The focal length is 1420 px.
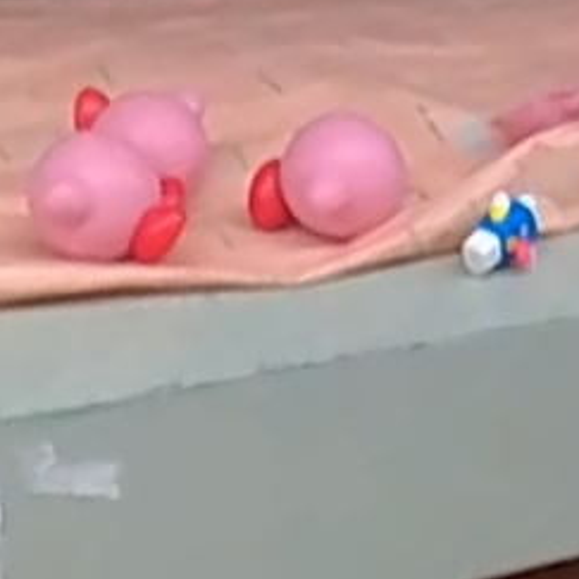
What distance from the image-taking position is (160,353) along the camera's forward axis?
0.284 metres

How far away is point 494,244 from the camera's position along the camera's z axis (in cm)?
31.6

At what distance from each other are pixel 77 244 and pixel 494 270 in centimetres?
9.4

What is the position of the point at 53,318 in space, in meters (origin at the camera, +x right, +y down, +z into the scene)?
(-0.049, 0.006, 0.300)

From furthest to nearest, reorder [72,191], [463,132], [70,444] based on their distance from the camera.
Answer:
[463,132], [72,191], [70,444]

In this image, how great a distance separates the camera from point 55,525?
0.894 feet

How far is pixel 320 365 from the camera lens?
0.283 metres

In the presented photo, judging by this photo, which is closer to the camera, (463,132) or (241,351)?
(241,351)

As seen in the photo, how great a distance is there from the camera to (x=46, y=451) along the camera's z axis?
265mm

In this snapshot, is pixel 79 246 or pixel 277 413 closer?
pixel 277 413

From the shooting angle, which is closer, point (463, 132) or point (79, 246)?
point (79, 246)

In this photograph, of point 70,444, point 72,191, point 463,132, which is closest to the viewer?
point 70,444

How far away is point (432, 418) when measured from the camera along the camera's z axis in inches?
11.57

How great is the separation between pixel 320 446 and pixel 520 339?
0.154 ft

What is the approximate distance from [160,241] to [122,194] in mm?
13

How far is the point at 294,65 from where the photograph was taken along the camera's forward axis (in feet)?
1.358

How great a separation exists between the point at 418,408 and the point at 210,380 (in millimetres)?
45

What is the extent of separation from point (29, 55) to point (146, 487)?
0.207m

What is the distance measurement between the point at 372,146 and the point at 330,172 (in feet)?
0.053

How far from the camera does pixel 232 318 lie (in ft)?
0.986

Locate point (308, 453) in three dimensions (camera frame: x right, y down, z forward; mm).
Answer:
(4, 33, 290)

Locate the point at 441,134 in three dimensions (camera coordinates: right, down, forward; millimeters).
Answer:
(42, -42, 385)

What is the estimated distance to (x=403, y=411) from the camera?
0.292 m
